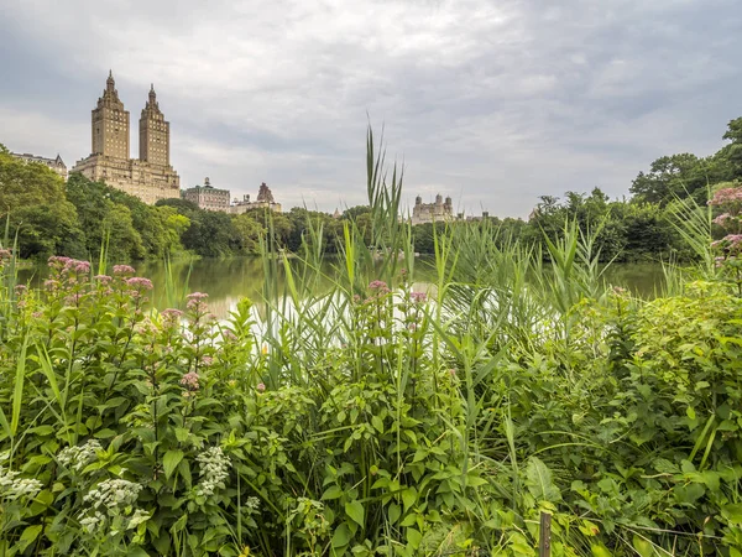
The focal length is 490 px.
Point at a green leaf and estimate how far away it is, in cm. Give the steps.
Location: (19, 389)
Endpoints: (12, 436), (25, 337)
Size in pixels = √((25 − 12)² + (436 − 337)²) = 100 px
True size ≈ 28.0 cm
Distance from the camera = focal length × true size ÷ size in pixels = 490 × 28.0 ÷ 100 = 137.2 cm
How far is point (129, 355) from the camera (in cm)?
140.4
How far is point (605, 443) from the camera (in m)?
1.443
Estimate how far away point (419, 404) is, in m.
1.422
